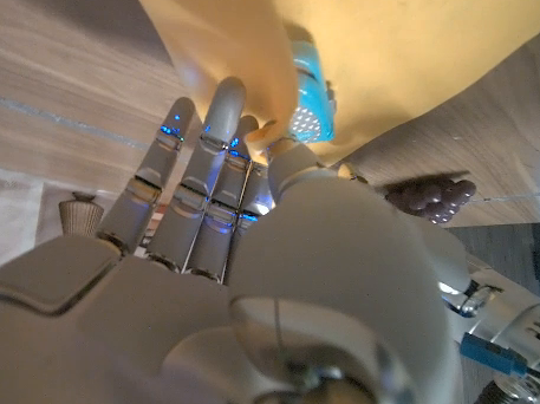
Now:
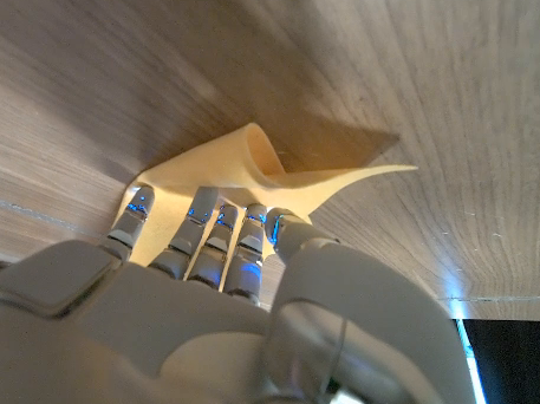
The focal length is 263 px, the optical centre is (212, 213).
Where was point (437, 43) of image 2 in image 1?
out of view
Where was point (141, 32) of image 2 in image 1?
out of view
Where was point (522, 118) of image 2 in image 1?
out of view
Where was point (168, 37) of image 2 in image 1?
out of view
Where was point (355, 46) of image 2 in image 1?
out of view
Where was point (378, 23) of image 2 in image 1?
out of view
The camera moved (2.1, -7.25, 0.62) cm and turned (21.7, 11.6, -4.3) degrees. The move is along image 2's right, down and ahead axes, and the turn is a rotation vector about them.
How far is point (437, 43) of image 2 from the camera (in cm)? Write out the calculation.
Same point in image 1: out of view, so can't triangulate
Estimated depth ≈ 8.2 cm
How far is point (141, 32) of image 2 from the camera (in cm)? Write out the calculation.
Same point in image 1: out of view, so can't triangulate
Estimated depth ≈ 8.2 cm
